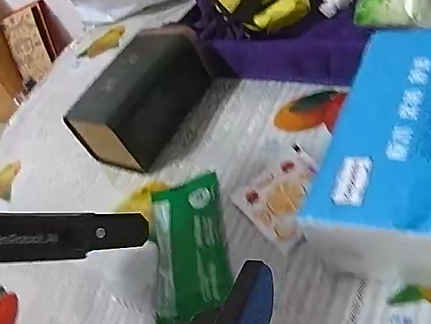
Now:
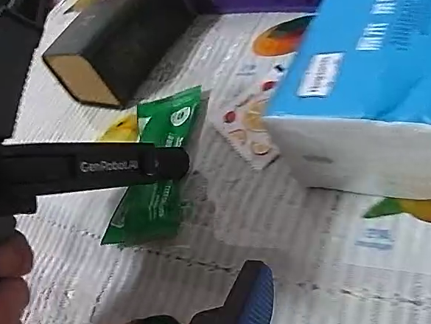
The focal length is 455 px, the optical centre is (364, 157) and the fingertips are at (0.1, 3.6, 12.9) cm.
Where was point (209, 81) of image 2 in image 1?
[233, 154]
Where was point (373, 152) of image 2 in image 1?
[398, 247]
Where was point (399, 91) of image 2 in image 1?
[426, 205]
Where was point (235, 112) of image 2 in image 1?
[257, 192]
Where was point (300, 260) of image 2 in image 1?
out of view
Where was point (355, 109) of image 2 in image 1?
[385, 220]
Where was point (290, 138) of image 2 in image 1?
[322, 237]
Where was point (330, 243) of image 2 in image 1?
out of view
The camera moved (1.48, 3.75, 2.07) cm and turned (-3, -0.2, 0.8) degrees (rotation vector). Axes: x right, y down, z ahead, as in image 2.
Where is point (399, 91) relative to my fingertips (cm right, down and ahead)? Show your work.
Match in image 1: (426, 205)
Lens distortion: small
With the camera's turn undone = (426, 205) rotated by (3, 0.2, -0.8) degrees = (428, 180)
Disparity in y = 180 − 91 = 89 px
Pixels from centre = 180 − 157 = 23 px
Depth = (focal length × move down − pixels from centre × move ahead) / disparity = (455 × 3.75 − 23 × 2.07) / 89 = (1706.25 − 47.61) / 89 = 1658.64 / 89 = 18.6 cm
Right of the camera = (x − centre x) × depth / focal length = (399 − 364) × 18.6 / 455 = 1.4 cm
Down from the camera = (y − centre y) × depth / focal length = (91 − 157) × 18.6 / 455 = -2.7 cm
Offset = (right, down, depth) − fingertips = (1.4, -2.7, 18.6) − (0.1, 3.6, 12.9) = (1.3, -6.3, 5.7) cm
Would the fingertips close on that exact spot? no
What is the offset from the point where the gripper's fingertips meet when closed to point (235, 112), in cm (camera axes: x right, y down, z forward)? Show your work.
Match in image 1: (257, 192)
Lens distortion: small
With the camera's turn undone = (257, 192) rotated by (3, 0.2, -0.8) degrees = (259, 170)
Disparity in y = 170 − 112 = 58 px
Pixels from centre = 170 − 157 = 13 px
Depth = (focal length × move down − pixels from centre × move ahead) / disparity = (455 × 3.75 − 13 × 2.07) / 58 = (1706.25 − 26.91) / 58 = 1679.34 / 58 = 29.0 cm
Right of the camera ≈ -8.5 cm
Down from the camera ≈ -2.9 cm
Offset = (right, down, depth) − fingertips = (-8.5, -2.9, 29.0) − (0.1, 3.6, 12.9) = (-8.6, -6.5, 16.1) cm
Would the fingertips close on that exact spot? no
